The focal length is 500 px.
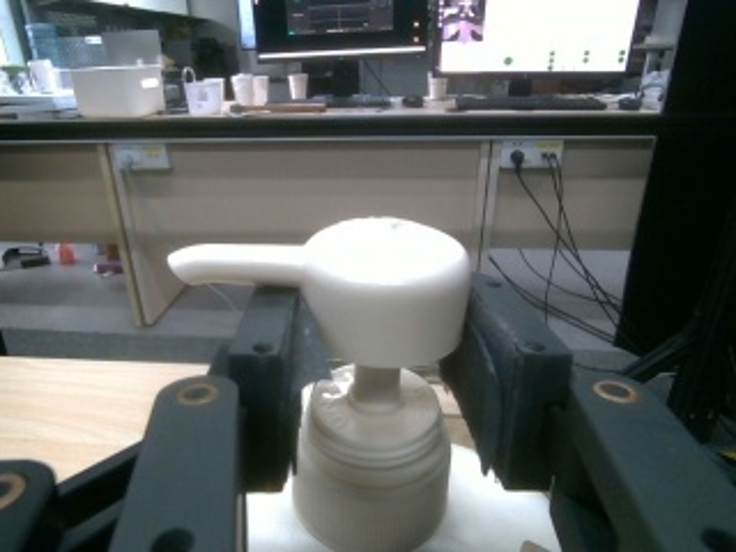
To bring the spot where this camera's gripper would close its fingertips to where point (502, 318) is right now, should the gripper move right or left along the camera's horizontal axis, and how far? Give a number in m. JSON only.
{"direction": "right", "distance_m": 0.021}

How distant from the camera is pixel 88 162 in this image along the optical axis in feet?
4.917

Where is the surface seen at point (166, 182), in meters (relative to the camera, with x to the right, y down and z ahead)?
(-0.607, -0.281, 1.466)

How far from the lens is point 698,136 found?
1013mm

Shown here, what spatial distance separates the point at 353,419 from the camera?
95mm

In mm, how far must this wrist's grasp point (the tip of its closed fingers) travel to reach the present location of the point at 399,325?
29

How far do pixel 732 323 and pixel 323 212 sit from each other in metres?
0.991

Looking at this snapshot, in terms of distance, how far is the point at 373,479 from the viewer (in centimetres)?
9.1

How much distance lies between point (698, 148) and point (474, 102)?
2.282ft

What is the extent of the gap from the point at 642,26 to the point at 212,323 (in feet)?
5.569

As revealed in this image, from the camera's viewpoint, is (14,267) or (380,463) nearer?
(380,463)

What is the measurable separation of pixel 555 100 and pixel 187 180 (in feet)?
3.855

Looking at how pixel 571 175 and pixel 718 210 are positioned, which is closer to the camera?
pixel 718 210

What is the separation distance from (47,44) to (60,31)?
185 mm

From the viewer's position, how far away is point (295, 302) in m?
0.092

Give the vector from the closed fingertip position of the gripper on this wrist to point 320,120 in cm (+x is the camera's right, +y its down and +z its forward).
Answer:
(-10.3, -33.8, 95.1)

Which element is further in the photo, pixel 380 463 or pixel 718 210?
pixel 718 210

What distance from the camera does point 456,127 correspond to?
103.2 cm

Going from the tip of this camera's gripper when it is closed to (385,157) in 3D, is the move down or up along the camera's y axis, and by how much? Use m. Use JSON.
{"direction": "up", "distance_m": 0.325}

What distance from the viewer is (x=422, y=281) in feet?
0.273

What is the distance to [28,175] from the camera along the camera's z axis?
151.9 cm

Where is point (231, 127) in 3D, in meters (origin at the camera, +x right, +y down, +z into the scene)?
(-0.298, -0.322, 1.067)

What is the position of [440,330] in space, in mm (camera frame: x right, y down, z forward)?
(12, 9, 87)

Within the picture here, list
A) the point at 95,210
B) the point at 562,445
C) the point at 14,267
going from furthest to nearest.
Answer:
the point at 14,267, the point at 95,210, the point at 562,445

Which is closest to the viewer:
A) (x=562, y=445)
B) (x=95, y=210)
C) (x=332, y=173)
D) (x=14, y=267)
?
(x=562, y=445)

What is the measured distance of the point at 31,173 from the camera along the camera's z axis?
1.517 m

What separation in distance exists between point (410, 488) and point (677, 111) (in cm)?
118.0
